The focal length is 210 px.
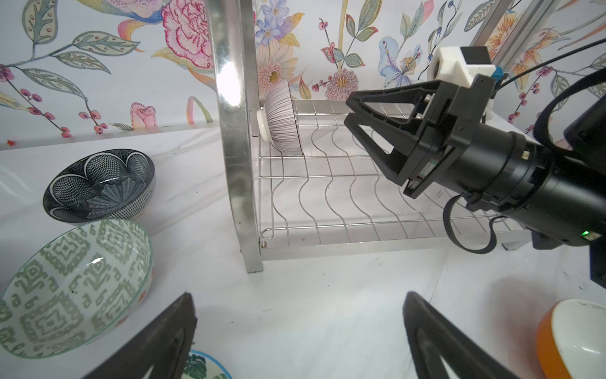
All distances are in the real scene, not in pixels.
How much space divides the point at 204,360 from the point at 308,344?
0.107m

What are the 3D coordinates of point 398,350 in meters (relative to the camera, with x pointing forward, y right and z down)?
(0.233, 0.108, 0.170)

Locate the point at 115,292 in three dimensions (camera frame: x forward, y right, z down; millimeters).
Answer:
(238, -207, 114)

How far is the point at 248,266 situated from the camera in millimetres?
255

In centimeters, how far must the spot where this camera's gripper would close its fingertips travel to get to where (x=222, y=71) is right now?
13.8

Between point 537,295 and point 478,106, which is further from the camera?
point 537,295

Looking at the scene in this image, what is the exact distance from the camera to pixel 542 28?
0.524 meters

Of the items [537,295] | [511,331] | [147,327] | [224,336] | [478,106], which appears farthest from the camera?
[537,295]

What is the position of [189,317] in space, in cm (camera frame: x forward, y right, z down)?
(9.0, -4.7, 5.3)

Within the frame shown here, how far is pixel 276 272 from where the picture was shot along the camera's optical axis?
0.274 meters

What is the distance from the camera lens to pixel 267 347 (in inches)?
8.88

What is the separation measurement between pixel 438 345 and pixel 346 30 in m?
0.529

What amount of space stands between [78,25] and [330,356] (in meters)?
0.558

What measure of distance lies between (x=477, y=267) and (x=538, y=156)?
21.0 cm

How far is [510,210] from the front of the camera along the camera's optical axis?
166 millimetres

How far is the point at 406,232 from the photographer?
32.5 centimetres

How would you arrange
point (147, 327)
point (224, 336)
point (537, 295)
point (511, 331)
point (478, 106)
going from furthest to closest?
point (537, 295) > point (511, 331) > point (224, 336) > point (478, 106) > point (147, 327)

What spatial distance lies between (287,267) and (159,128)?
1.328 feet

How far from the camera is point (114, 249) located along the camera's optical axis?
254 mm

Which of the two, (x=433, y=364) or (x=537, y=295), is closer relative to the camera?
(x=433, y=364)

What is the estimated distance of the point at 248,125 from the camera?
0.157 meters

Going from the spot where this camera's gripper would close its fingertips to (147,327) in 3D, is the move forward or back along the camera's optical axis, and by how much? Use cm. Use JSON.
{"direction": "back", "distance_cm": 2.1}

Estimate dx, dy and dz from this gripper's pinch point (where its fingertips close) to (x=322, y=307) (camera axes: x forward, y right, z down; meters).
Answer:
(0.159, 0.028, 0.086)

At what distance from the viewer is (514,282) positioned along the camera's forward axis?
0.952 feet

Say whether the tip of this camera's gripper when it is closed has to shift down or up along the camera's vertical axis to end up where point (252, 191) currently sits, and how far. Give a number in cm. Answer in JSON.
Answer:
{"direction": "up", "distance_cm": 4.6}

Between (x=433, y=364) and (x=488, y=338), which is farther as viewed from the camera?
(x=488, y=338)

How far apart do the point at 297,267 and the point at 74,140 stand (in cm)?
49.8
